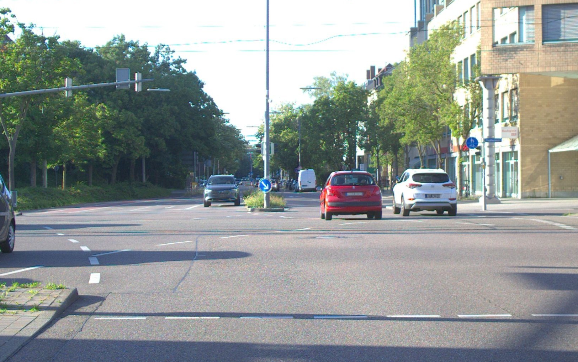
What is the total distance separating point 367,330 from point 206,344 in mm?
1603

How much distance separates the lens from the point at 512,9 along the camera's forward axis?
80001 mm

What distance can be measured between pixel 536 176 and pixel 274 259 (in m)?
58.0

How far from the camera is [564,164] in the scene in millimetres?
74639

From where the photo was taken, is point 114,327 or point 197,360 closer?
point 197,360

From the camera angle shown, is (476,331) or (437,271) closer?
(476,331)

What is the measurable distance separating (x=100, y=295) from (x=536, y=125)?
6334 cm

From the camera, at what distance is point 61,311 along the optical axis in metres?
12.1

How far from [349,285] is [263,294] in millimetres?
1386

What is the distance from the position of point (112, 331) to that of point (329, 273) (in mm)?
5808

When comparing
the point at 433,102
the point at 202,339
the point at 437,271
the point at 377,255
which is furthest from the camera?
the point at 433,102

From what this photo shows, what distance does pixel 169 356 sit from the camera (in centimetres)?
945

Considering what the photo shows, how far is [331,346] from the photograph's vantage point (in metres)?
10.1

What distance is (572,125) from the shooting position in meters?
74.6

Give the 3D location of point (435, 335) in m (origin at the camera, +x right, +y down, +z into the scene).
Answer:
(1.28, 1.34, 10.68)

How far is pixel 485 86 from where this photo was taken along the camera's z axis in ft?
249

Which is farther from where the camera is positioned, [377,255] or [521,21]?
[521,21]

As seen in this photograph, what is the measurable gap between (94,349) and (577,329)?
4.34m

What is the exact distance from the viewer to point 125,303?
1309 cm

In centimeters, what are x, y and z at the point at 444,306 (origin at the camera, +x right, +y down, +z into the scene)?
(161, 129, 1264)

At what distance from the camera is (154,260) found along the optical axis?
1892 cm

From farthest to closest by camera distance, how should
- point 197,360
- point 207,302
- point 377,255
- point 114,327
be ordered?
point 377,255
point 207,302
point 114,327
point 197,360

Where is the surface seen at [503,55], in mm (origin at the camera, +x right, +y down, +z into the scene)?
(11409, -6640, 64942)
